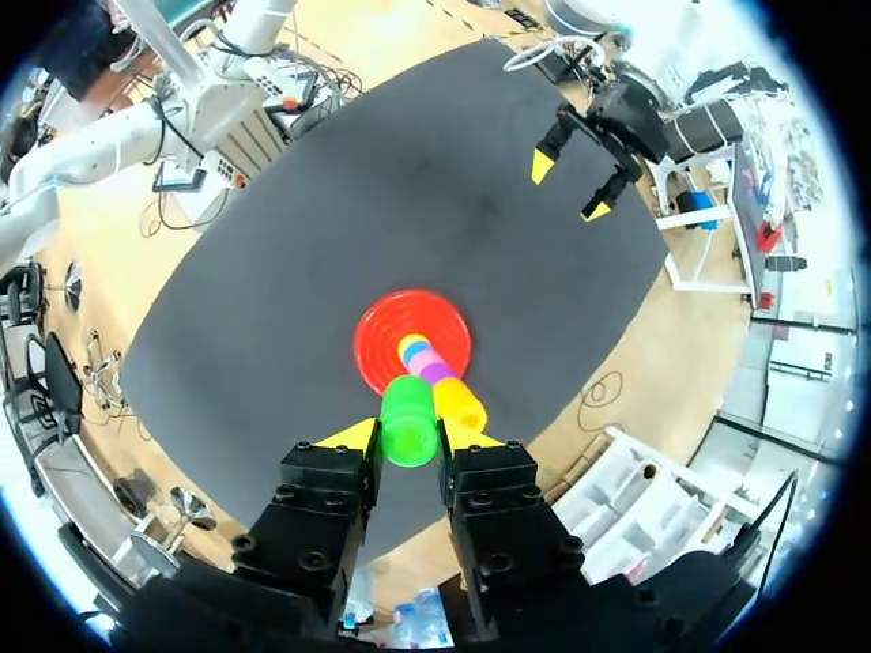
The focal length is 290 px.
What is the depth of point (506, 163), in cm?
43.1
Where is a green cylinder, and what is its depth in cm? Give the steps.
Location: (410, 422)
Endpoints: (381, 423), (436, 419)
Apparent size = √((436 - 381)² + (423 - 419)²) = 55 px
Actual size ≈ 2.0 cm
Distance = focal length · actual size / apparent size = 290 · 2.0 / 55 = 10.5 cm
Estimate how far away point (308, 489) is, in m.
0.069
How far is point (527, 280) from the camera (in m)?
0.450
